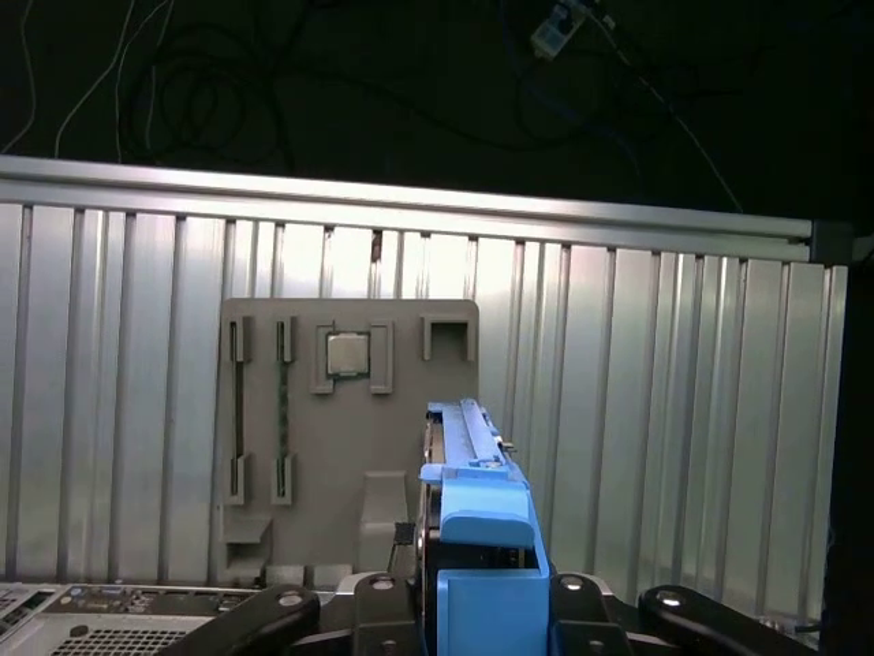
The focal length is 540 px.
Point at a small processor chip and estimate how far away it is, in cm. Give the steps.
Location: (344, 357)
Endpoints: (348, 332), (348, 376)
Size in pixels = 376 - 332 = 44 px
True size: about 3.5 cm
Distance from the camera = focal length * true size / size in pixels = 540 * 3.5 / 44 = 43.0 cm
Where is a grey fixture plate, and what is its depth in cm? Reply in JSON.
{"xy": [347, 438], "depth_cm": 43.7}
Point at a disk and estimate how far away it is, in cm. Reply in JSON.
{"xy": [473, 507], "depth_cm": 11.1}
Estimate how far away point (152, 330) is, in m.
0.433
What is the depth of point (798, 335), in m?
0.471
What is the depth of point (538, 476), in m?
0.459
